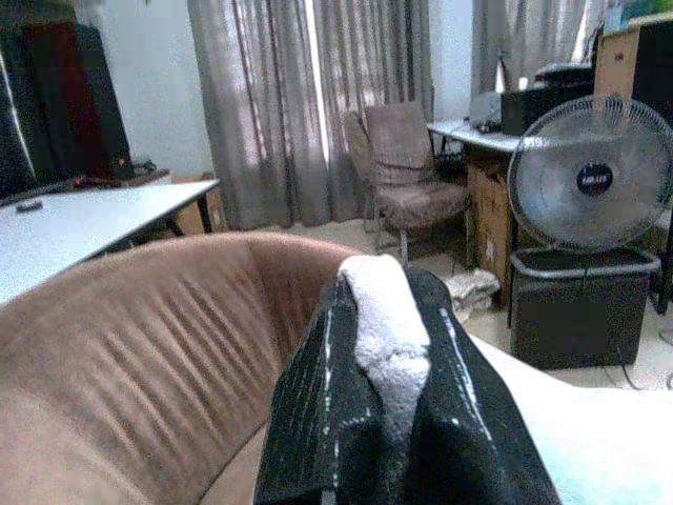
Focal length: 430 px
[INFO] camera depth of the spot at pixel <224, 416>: 28.3 inches
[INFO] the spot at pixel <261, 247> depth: 34.0 inches
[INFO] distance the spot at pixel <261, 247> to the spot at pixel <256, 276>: 2.4 inches
